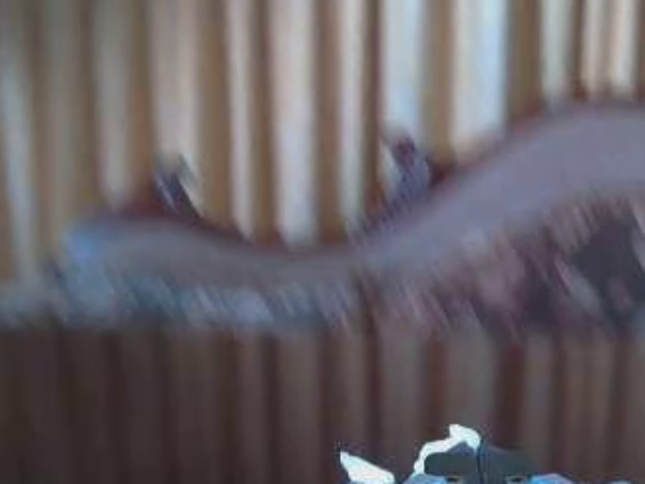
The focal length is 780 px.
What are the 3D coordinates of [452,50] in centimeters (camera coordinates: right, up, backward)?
(39.4, 57.4, -233.6)

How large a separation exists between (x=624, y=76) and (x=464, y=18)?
0.508m

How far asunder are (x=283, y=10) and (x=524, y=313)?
1.308m

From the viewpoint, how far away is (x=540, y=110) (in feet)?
5.944

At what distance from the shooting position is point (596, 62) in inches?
90.67

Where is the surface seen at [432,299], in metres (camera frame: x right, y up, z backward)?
(0.233, -0.121, -1.616)

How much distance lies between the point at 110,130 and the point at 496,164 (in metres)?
1.327

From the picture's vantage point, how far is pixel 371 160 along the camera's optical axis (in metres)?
2.439

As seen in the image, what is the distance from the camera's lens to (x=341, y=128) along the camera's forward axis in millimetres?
2438

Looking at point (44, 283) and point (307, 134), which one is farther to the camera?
point (307, 134)

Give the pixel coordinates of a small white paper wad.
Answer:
(440, 447)

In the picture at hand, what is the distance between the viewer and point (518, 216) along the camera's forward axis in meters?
1.761

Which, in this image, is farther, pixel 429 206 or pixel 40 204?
pixel 40 204

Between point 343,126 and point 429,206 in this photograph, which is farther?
point 343,126

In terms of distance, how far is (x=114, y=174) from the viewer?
8.583 feet

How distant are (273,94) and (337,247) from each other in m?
0.744

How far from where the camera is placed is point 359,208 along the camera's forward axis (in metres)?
2.454

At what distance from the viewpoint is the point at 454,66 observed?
2.338 metres
